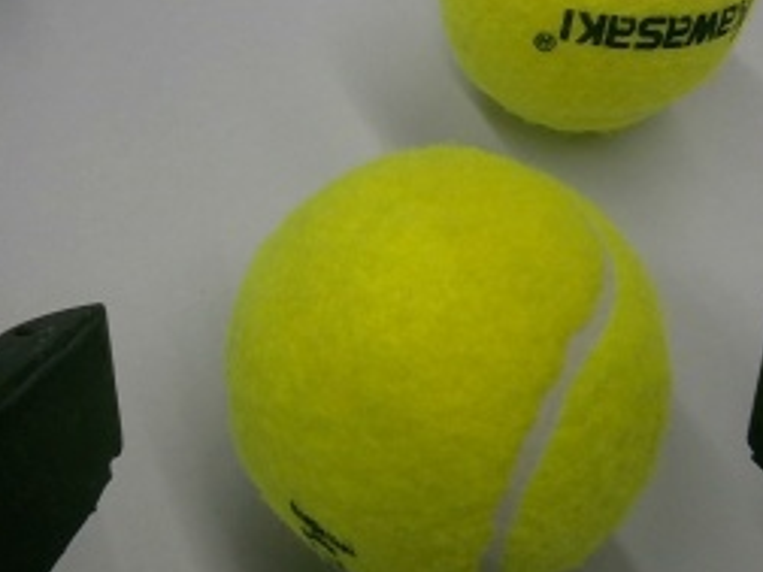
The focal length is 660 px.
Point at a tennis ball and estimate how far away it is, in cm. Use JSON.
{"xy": [446, 352], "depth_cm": 7.4}
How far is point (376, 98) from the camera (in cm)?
17.1
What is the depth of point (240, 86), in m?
0.174
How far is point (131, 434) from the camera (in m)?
0.133
